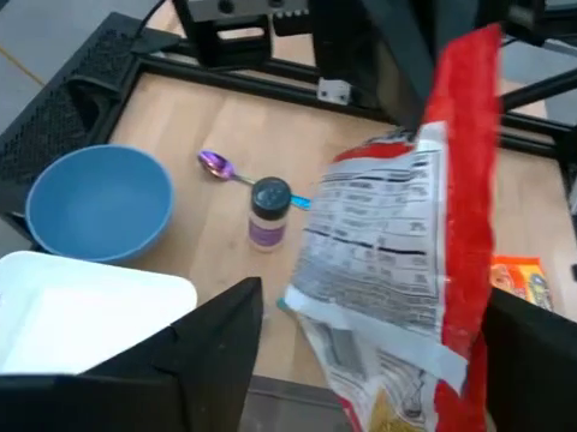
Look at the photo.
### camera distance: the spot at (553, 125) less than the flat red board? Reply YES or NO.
not found

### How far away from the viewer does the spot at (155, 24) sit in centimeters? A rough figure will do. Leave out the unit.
67

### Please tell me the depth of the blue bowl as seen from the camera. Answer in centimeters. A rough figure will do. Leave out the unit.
50

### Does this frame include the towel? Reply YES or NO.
NO

